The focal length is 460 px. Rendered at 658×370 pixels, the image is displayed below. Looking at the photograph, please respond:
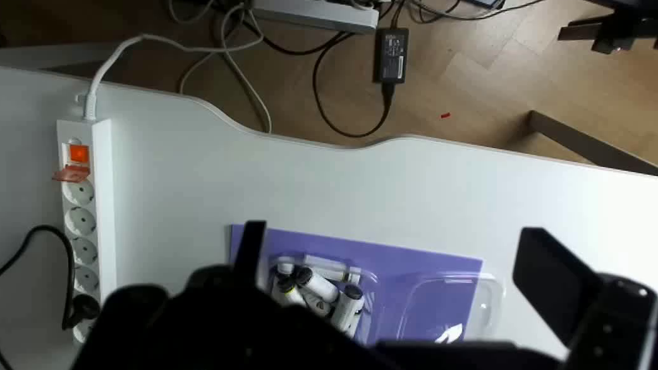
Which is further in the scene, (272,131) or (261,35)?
(272,131)

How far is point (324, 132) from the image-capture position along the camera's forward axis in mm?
1317

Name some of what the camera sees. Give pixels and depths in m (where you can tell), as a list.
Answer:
- clear bowl (370, 294)
- white table (329, 180): 0.574 m
- purple mat (393, 259): 0.602 m
- white power strip (106, 230): 0.588 m
- orange switch (78, 153): 0.543 m

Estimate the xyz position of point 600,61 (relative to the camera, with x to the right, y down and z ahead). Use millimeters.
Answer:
(694, -317, 1230)

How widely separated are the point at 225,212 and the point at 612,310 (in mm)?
529

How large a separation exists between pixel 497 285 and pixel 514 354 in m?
0.552

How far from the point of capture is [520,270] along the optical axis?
0.526 ft

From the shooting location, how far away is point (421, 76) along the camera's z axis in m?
1.258

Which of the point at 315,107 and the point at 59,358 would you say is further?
the point at 315,107

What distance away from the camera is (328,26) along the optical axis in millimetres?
1184

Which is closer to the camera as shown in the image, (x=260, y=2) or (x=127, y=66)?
(x=260, y=2)

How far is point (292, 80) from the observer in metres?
1.274

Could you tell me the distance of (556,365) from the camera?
92mm

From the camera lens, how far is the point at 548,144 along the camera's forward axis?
1300 millimetres

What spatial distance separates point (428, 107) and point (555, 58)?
1.107 ft

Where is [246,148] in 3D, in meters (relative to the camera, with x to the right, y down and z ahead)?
(-0.101, -0.044, 0.566)

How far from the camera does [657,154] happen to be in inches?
51.10

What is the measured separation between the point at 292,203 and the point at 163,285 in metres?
0.224
